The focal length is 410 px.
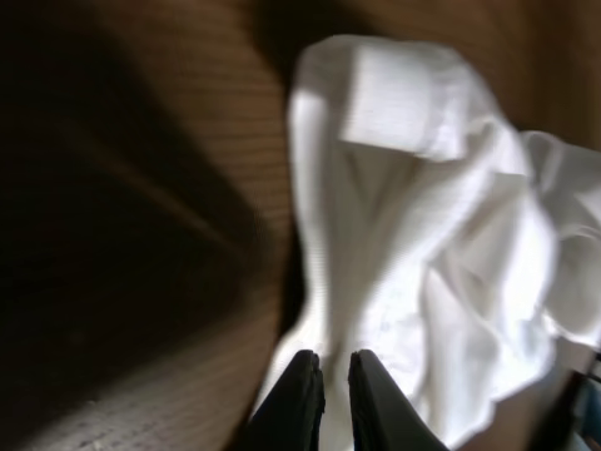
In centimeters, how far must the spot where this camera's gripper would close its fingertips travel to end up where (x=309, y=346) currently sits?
3.0

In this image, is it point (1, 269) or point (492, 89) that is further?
point (492, 89)

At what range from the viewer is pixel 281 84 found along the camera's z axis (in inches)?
4.28

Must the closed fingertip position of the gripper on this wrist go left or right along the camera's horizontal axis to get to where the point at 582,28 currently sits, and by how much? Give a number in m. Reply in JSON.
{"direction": "right", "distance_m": 0.224}

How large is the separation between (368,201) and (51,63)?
0.08 m

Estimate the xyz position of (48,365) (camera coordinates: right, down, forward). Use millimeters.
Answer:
(-48, 27, 81)

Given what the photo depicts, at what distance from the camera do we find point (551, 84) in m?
0.27

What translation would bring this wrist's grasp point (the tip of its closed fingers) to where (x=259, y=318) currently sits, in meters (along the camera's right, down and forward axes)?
(-0.019, -0.007, 0.022)

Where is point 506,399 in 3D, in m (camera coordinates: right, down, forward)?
(0.168, 0.142, 0.315)

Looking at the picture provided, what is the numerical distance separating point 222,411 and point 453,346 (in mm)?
81

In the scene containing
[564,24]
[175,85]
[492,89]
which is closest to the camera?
[175,85]

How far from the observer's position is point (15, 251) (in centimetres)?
7.5

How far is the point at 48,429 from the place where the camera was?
8.3 cm

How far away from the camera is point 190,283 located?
0.328 feet

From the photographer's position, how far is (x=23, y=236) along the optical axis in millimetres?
75

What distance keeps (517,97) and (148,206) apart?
0.745ft

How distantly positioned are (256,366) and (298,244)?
37mm

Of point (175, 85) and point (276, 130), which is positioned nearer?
point (175, 85)

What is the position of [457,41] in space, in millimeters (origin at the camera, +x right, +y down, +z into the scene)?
(68, -80, 170)

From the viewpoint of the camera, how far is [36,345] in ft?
0.26

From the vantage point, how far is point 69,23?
7.5 centimetres

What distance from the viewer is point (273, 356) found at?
12.3 centimetres

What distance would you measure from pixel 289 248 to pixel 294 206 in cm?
1.3

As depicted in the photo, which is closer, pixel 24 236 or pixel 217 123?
pixel 24 236

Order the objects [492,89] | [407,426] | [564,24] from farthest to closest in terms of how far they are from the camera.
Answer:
[564,24] > [492,89] > [407,426]

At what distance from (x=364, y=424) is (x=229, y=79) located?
8.0cm

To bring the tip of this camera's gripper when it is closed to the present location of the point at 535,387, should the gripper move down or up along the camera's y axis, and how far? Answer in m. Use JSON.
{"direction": "down", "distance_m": 0.130}
